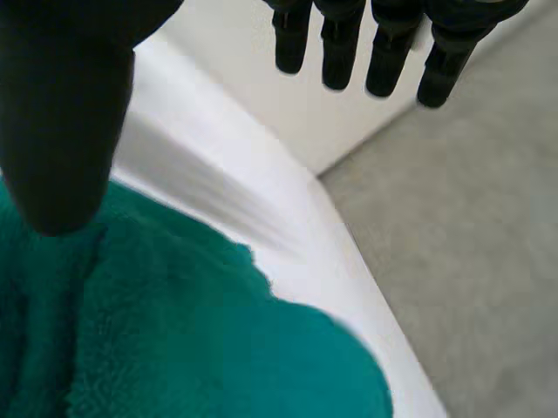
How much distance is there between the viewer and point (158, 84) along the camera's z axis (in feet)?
1.403

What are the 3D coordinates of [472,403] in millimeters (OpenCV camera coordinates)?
(315, 316, 544)

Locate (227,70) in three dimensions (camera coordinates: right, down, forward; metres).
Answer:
(-0.094, -0.263, 0.662)

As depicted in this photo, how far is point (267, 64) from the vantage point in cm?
67.8

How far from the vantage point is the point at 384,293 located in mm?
706

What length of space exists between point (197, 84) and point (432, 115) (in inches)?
22.12

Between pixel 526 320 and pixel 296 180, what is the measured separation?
1.508 ft

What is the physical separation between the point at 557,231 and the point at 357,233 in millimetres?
367

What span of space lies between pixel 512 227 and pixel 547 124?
219 mm

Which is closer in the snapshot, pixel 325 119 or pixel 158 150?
pixel 158 150

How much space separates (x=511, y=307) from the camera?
0.565m

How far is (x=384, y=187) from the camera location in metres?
0.815

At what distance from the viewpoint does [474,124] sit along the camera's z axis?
2.422ft

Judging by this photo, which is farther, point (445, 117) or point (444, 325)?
point (445, 117)

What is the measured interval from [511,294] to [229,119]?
560 mm

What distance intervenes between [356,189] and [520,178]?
13.45 inches

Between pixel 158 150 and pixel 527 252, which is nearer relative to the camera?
pixel 158 150

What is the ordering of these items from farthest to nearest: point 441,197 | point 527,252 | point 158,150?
point 441,197 → point 527,252 → point 158,150

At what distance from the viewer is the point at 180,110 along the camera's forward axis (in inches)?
17.10

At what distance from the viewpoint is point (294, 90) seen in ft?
2.410

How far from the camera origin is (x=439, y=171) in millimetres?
744

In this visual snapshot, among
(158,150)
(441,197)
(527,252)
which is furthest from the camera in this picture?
(441,197)

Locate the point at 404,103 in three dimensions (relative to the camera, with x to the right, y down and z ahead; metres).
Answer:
(0.320, -0.256, 0.848)
